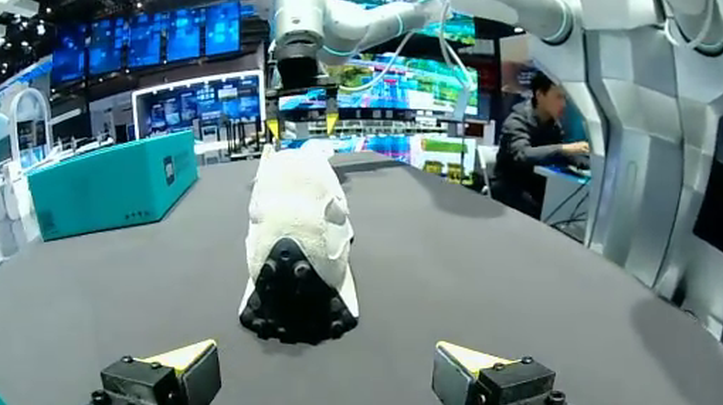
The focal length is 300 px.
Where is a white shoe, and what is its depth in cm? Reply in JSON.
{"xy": [301, 289], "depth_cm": 18.2}
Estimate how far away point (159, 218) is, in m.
0.447
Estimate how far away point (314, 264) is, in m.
0.182
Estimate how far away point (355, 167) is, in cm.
79.6
